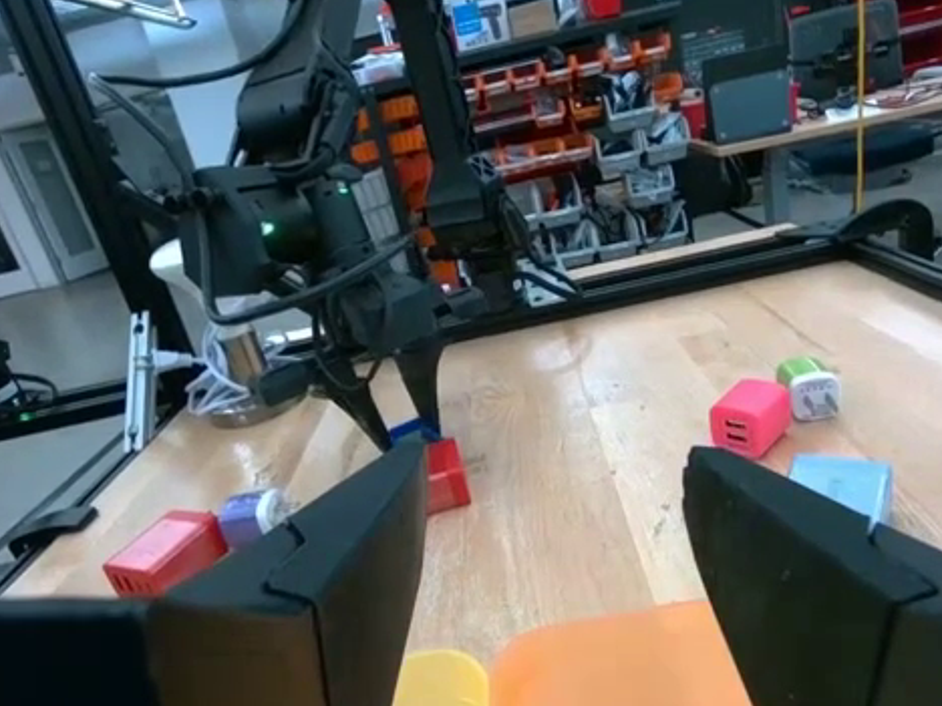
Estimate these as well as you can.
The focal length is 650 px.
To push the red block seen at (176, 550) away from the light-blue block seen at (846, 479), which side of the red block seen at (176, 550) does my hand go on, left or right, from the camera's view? right
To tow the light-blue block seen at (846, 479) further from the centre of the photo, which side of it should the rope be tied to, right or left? right
